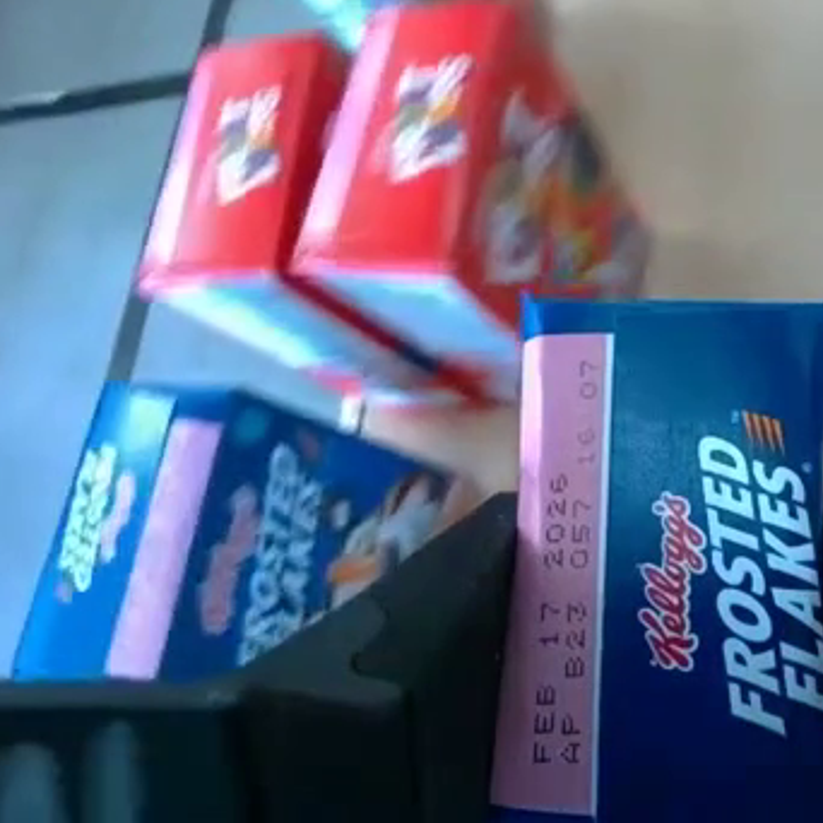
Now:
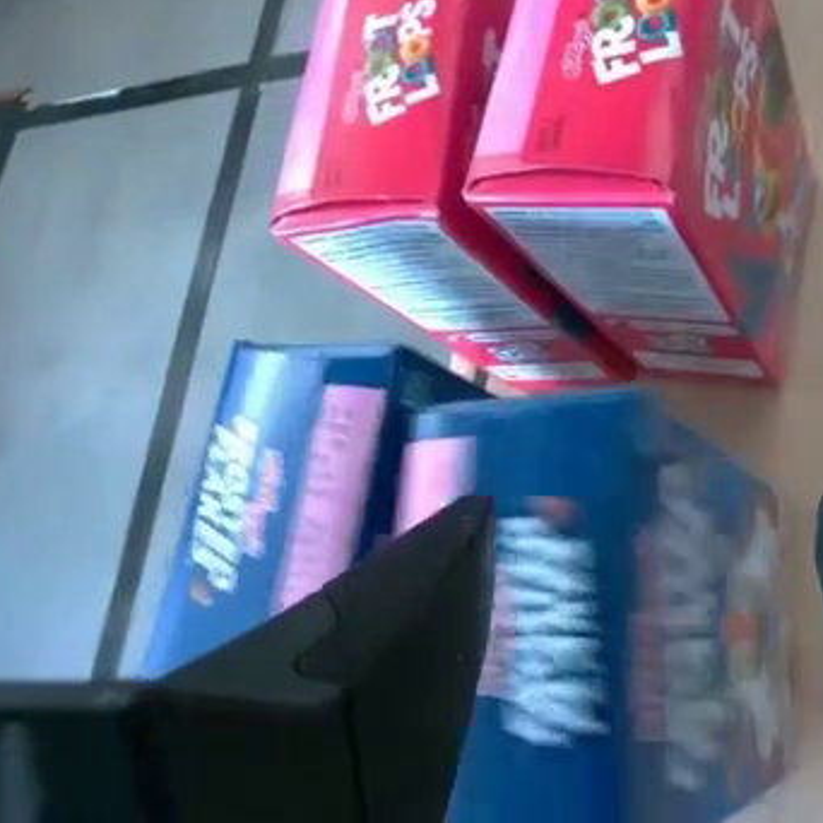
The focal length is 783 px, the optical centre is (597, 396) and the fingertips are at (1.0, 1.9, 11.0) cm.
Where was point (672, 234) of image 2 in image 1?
[463, 298]
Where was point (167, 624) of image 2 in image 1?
[36, 619]
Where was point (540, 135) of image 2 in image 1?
[349, 221]
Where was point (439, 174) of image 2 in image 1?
[276, 243]
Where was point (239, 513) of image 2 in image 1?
[99, 526]
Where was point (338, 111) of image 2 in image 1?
[197, 185]
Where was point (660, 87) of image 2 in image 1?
[447, 181]
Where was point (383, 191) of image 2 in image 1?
[232, 254]
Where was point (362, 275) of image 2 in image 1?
[222, 319]
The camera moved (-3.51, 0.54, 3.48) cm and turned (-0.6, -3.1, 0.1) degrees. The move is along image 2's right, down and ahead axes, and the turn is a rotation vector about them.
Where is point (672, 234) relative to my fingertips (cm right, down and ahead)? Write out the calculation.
Match in image 1: (463, 298)
Lens distortion: small
Corrected for the turn = (463, 298) rotated by (0.6, 3.1, -0.1) degrees = (506, 291)
Shift in x = 506 - 672 = -166 px
Pixels from centre = 506 - 597 = -91 px
Depth = (focal length · move right - pixels from centre · move ahead) / shift = (783 · (-3.51) - (-91) · 3.48) / (-166) = (-2748.33 - (-316.68)) / (-166) = -2431.65 / (-166) = 14.6 cm
Right of the camera = (x - centre x) · depth / focal length = (672 - 597) · 14.6 / 783 = 1.4 cm
Down from the camera = (y - centre y) · depth / focal length = (234 - 396) · 14.6 / 783 = -3.0 cm
From the fingertips = (right, down, depth) - fingertips = (1.4, -3.0, 14.6) - (1.0, 1.9, 11.0) = (0.4, -4.9, 3.6) cm
Between the fingers? no
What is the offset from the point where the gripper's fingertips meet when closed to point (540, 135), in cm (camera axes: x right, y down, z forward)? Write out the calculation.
Match in image 1: (349, 221)
Lens distortion: small
Corrected for the turn = (349, 221) rotated by (0.6, 3.1, -0.1) degrees = (394, 216)
Shift in x = 394 - 540 = -146 px
Pixels from centre = 394 - 597 = -203 px
Depth = (focal length · move right - pixels from centre · move ahead) / shift = (783 · (-3.51) - (-203) · 3.48) / (-146) = (-2748.33 - (-706.44)) / (-146) = -2041.89 / (-146) = 14.0 cm
Right of the camera = (x - centre x) · depth / focal length = (540 - 597) · 14.0 / 783 = -1.0 cm
Down from the camera = (y - centre y) · depth / focal length = (135 - 396) · 14.0 / 783 = -4.7 cm
From the fingertips = (right, down, depth) - fingertips = (-1.0, -4.7, 14.0) - (1.0, 1.9, 11.0) = (-2.0, -6.6, 3.0) cm
Between the fingers? no
